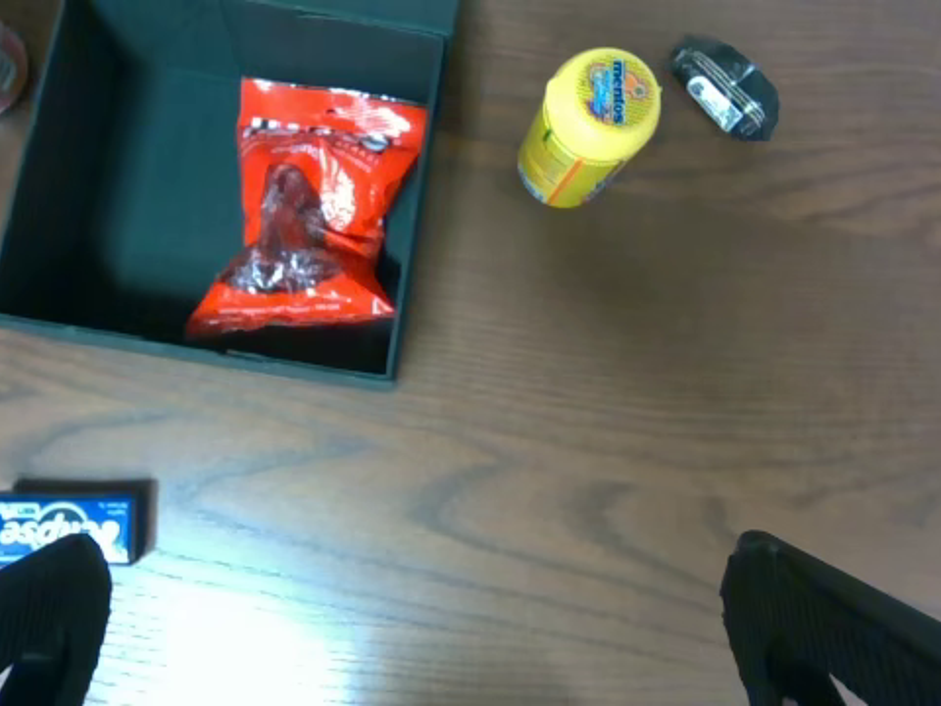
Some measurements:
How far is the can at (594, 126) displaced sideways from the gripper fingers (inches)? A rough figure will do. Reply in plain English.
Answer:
In the left-right direction, the can at (594, 126) is displaced from the claw by 3 in right.
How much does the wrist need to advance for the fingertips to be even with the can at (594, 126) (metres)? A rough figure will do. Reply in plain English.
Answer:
The approach-axis offset between the TCP and the can at (594, 126) is 0.25 m.
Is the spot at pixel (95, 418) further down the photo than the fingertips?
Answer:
No.
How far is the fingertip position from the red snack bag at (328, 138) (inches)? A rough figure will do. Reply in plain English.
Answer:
From the fingertips, the distance to the red snack bag at (328, 138) comes to 12 in.
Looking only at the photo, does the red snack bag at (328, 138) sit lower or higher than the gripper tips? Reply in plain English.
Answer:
In the photo, the red snack bag at (328, 138) appears higher than the gripper tips.
